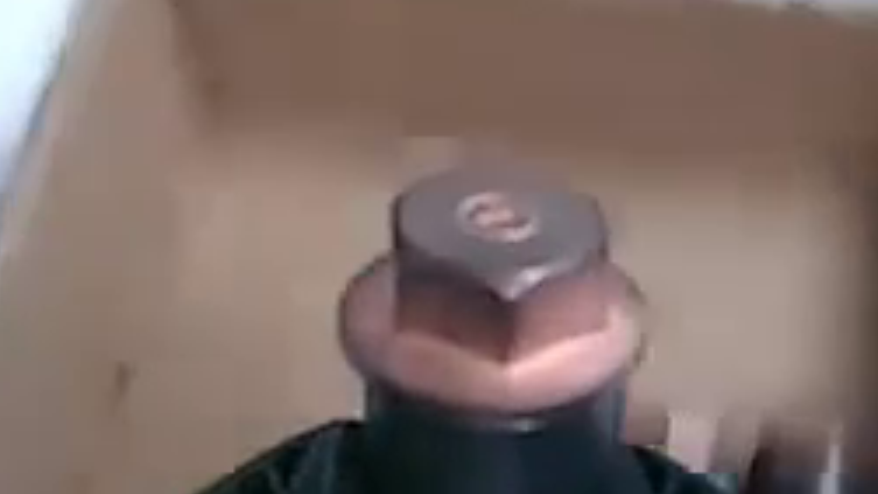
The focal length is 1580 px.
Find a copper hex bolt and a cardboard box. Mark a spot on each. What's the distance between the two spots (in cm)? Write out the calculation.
Copper hex bolt: pixel (494, 310), depth ≈ 11.1 cm
Cardboard box: pixel (858, 197), depth ≈ 26.5 cm
Offset across the image ≈ 6.2 cm
Depth offset = 26.5 - 11.1 = 15.4 cm
Straight-line distance = sqrt(offset across the image^2 + depth offset^2) = sqrt(6.2^2 + 15.4^2) = 16.6 cm
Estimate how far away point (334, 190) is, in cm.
27.6
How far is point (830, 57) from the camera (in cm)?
23.8
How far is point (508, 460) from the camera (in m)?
0.115
